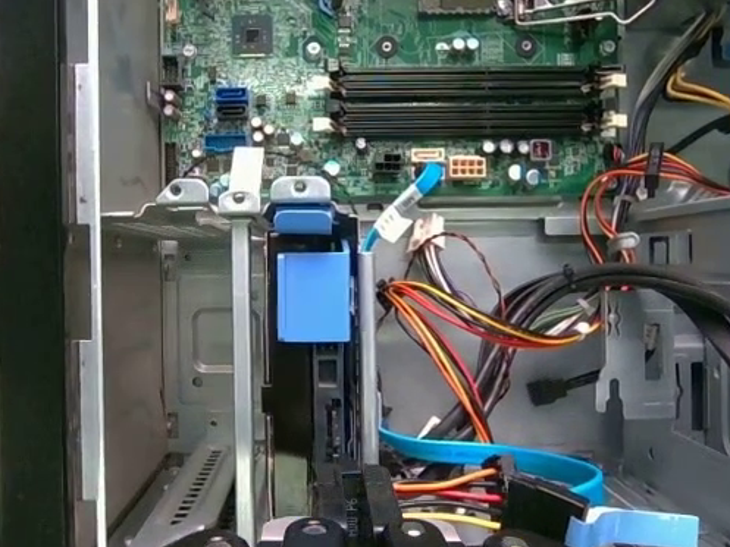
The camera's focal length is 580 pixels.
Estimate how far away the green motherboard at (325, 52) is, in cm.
31.1
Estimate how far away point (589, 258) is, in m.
0.303
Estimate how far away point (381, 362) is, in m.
0.324
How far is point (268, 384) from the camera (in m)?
0.174
